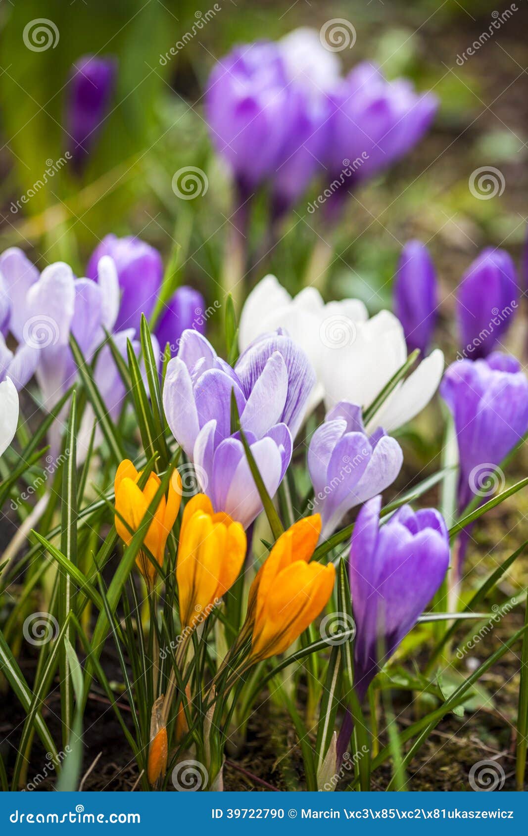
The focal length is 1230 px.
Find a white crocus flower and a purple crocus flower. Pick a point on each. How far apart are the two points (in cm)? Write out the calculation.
White crocus flower: pixel (345, 349), depth ≈ 35.3 cm
Purple crocus flower: pixel (390, 584), depth ≈ 31.0 cm
Difference in the image plane ≈ 6.2 cm
Depth difference = 35.3 - 31.0 = 4.3 cm
Total distance = √(difference in the image plane² + depth difference²) = √(6.2² + 4.3²) = 7.5 cm
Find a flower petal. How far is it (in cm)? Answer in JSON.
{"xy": [411, 394], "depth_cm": 35.9}
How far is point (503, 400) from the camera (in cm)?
36.9
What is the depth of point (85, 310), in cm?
36.7
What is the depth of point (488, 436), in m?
0.38
